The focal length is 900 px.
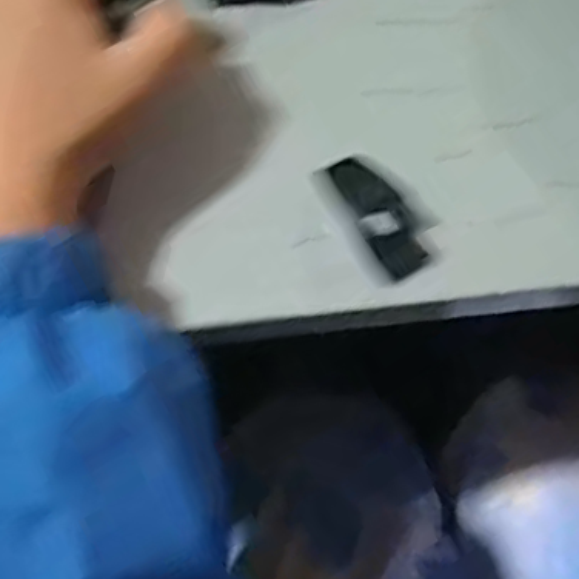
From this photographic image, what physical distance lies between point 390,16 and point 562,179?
8.2 centimetres

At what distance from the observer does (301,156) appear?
286mm

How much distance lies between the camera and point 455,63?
0.30 meters

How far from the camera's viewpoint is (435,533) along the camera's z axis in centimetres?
40.5

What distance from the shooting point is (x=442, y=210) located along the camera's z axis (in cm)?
28.2

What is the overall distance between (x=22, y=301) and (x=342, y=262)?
9.9 centimetres

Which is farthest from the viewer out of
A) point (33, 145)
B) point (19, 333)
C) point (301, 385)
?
point (301, 385)

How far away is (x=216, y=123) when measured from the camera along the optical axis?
28.7 cm

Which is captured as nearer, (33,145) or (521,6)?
(33,145)

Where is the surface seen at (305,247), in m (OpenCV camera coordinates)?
(0.005, -0.013, 0.276)

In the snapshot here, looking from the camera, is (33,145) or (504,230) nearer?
(33,145)

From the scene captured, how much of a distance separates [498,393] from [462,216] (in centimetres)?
17.5

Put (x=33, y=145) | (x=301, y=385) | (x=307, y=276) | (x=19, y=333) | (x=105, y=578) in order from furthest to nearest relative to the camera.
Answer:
(x=301, y=385), (x=307, y=276), (x=33, y=145), (x=19, y=333), (x=105, y=578)

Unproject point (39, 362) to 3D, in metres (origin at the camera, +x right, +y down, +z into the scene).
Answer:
(-0.057, 0.017, 0.204)

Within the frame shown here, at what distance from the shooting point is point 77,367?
0.679 ft

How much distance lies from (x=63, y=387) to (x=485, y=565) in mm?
283

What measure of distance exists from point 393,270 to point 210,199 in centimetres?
6.1

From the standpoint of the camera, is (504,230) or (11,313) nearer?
(11,313)

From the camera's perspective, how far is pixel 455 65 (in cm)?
30.2

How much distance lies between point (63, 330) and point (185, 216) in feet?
0.23

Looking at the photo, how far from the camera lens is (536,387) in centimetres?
43.2

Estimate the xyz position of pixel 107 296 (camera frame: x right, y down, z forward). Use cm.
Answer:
(-4.7, 0.2, 23.2)

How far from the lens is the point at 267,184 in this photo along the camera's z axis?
0.931ft
